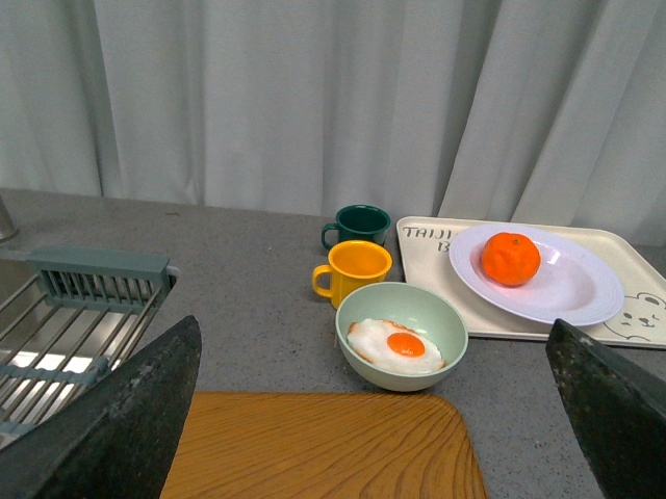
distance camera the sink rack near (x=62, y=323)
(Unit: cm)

57.7

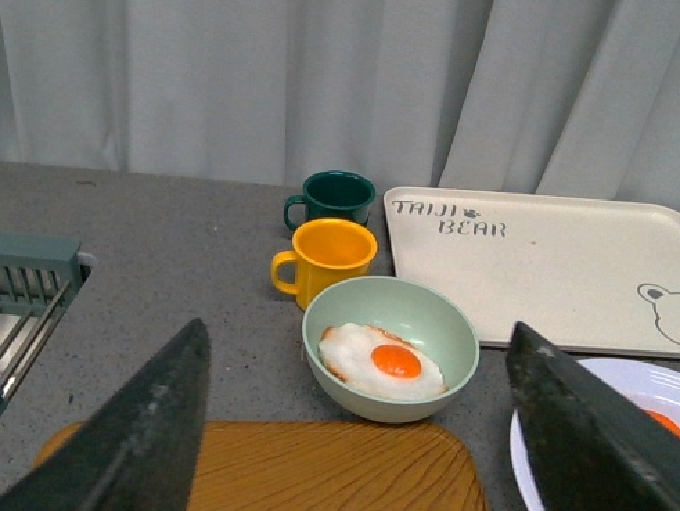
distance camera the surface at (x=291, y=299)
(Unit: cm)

53.7

